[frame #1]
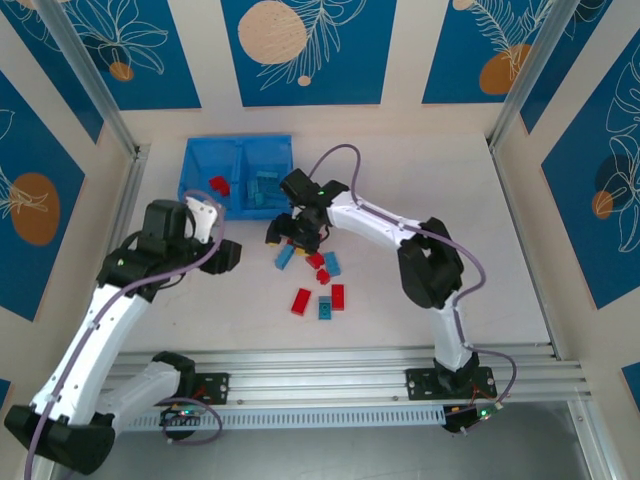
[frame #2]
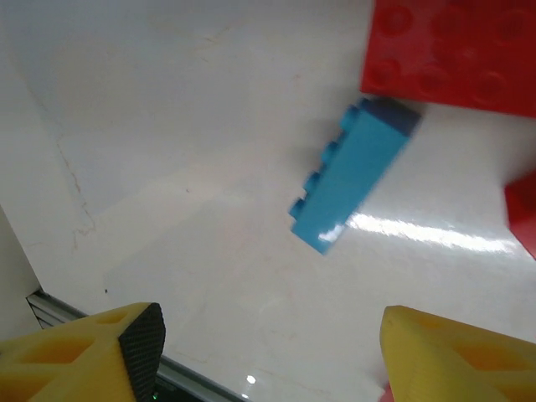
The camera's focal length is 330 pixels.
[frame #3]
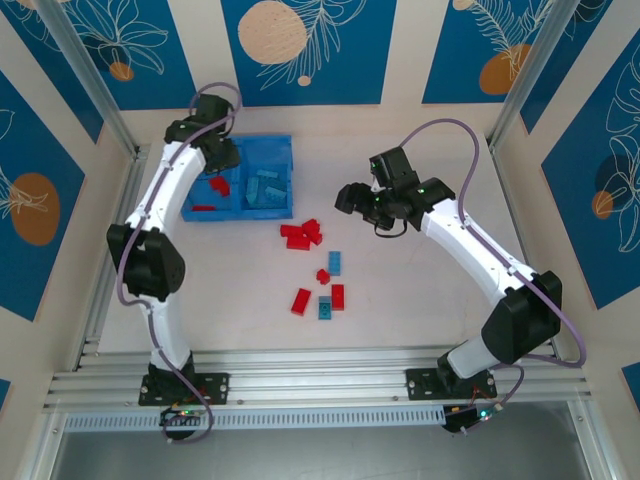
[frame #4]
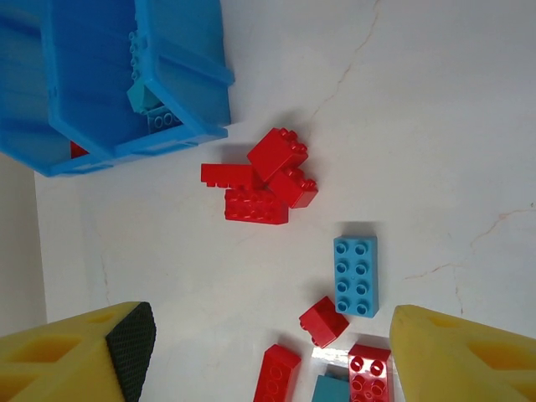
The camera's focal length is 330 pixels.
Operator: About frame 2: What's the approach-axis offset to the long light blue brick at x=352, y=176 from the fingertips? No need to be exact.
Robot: approx. 5 cm
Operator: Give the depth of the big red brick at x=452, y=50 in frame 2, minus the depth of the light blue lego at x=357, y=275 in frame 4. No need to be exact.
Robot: -17 cm
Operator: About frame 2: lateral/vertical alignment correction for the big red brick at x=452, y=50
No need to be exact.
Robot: right: 6 cm / up: 7 cm
